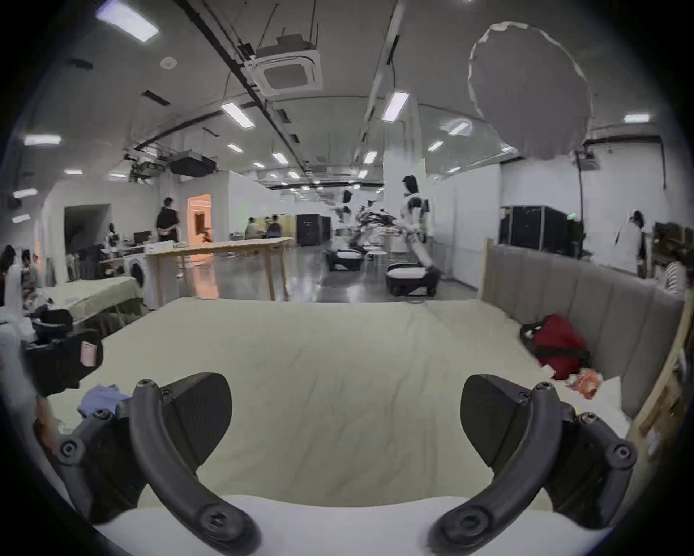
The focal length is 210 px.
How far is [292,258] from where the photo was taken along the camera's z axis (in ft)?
18.345

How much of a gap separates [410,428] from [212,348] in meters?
0.685

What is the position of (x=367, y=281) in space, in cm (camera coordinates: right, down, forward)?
(32.3, 4.9, 325.3)

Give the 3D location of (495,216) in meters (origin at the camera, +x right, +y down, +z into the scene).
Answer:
(1.894, -0.786, 2.099)

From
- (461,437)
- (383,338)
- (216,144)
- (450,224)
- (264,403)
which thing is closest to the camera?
(461,437)

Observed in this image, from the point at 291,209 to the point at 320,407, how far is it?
816.9 centimetres

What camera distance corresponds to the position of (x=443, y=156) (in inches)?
283.51

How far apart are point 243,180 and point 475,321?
8.164 m

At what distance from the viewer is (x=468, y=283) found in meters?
2.766

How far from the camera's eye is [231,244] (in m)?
1.744

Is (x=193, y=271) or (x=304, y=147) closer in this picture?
(x=193, y=271)

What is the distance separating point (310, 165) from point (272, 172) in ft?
5.467

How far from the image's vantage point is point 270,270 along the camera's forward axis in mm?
1888

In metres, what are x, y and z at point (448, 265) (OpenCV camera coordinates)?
(1.762, -0.230, 3.295)

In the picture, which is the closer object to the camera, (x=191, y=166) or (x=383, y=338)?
(x=383, y=338)

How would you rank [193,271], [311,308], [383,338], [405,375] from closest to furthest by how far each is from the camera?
[405,375] < [383,338] < [311,308] < [193,271]

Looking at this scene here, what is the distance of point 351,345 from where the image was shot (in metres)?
0.697

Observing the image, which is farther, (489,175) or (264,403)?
(489,175)

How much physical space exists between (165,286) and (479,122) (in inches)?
372.77

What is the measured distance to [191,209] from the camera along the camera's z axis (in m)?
5.930

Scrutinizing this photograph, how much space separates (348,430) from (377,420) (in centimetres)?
7.0

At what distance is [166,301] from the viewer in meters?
1.990

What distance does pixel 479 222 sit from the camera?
7.954 feet
